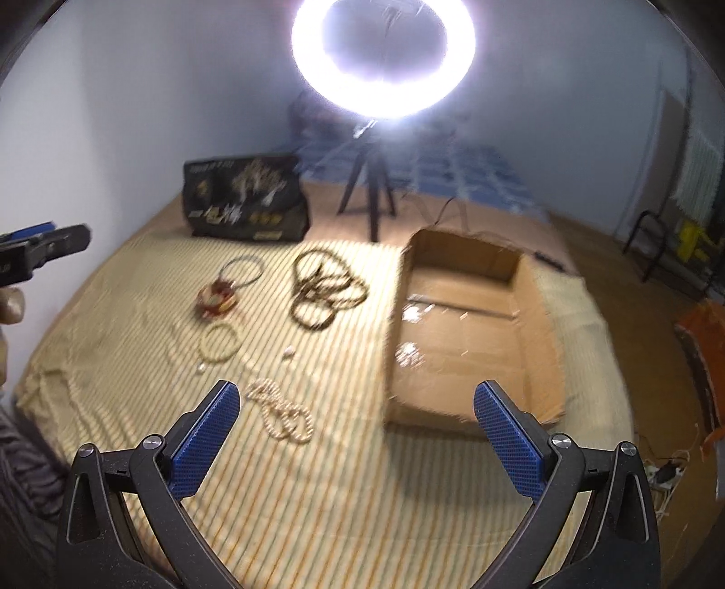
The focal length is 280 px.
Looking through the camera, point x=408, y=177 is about 0.739m away.
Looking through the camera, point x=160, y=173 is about 0.530m away.
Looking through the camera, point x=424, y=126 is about 0.990m away.
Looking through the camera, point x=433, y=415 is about 0.193m away.
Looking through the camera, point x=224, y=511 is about 0.174m away.
